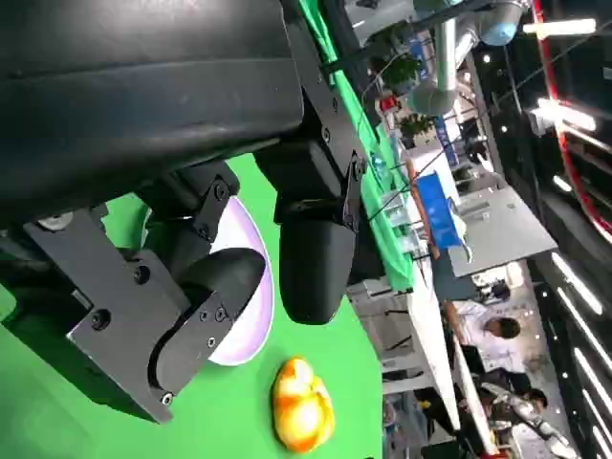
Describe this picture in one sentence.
A black robot gripper hovers over a green surface with a pale plate and a golden-brown bread roll on it, while people and equipment can be seen in a large room behind.
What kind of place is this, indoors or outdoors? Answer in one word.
Indoors
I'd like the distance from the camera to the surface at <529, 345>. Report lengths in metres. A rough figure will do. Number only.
4.3
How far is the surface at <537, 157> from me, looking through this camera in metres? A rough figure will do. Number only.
4.6
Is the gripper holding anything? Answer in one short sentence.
No, the gripper doesn't appear to be holding anything.
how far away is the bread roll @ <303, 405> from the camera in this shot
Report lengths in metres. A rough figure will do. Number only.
0.4
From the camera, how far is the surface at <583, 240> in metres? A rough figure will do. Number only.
3.6
